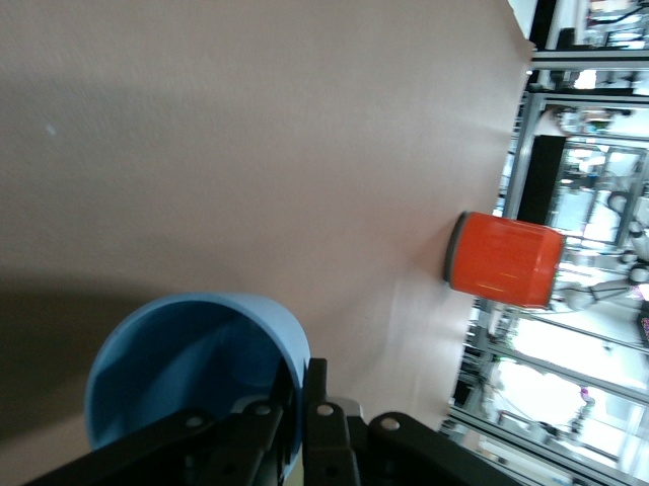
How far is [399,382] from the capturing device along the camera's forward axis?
734mm

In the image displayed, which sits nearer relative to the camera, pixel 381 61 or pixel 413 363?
pixel 381 61

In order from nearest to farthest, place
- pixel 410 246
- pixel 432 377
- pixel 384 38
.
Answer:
pixel 384 38
pixel 410 246
pixel 432 377

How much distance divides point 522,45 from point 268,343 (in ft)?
3.57

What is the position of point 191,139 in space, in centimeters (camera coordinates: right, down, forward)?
(-7.9, -6.3, 22.7)

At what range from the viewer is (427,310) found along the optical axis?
79.0 cm

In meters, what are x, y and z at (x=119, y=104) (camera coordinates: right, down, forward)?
(-0.101, -0.069, 0.188)

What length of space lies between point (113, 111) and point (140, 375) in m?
0.12

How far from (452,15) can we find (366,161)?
28.7 centimetres

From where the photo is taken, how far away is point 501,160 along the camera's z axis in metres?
1.11

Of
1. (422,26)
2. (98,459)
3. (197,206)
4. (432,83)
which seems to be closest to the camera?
(98,459)

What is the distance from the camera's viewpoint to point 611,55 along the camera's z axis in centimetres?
96.8

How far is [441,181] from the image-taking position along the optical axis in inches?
26.33

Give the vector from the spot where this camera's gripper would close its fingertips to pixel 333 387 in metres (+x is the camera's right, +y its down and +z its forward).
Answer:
(0.017, 0.111, 0.320)

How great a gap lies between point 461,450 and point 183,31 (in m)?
0.23

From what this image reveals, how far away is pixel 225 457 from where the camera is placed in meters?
0.09

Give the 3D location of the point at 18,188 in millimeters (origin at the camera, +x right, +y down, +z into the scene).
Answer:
(-129, -24, 162)

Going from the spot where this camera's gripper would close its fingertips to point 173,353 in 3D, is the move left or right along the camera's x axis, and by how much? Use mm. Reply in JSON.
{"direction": "left", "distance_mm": 62}

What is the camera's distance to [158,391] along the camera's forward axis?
0.17m

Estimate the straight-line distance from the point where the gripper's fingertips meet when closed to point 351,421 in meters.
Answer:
0.05

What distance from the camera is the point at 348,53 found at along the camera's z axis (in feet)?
1.12

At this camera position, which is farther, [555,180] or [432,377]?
[555,180]

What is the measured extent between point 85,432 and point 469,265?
71.7cm

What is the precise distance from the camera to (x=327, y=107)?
33.5 centimetres

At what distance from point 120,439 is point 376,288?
17.41 inches

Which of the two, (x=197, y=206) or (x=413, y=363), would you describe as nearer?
(x=197, y=206)

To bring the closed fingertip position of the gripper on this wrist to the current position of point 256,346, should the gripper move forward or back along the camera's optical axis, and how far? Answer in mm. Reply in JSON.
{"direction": "forward", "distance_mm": 71}
